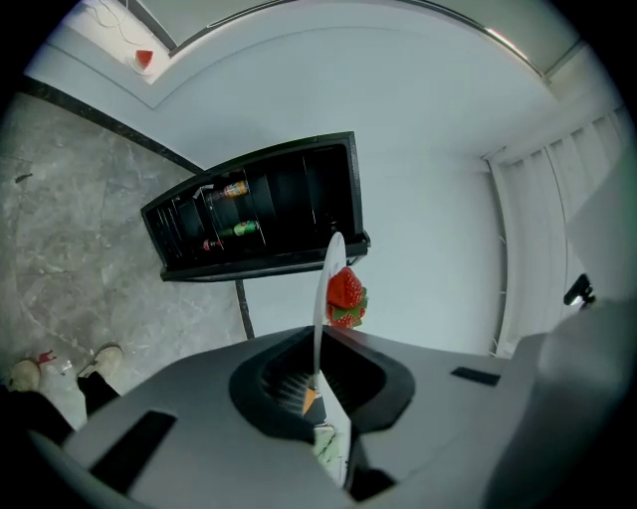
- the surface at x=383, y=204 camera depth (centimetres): 111.4
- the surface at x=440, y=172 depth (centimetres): 106.6
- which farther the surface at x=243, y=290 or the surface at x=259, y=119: surface at x=243, y=290
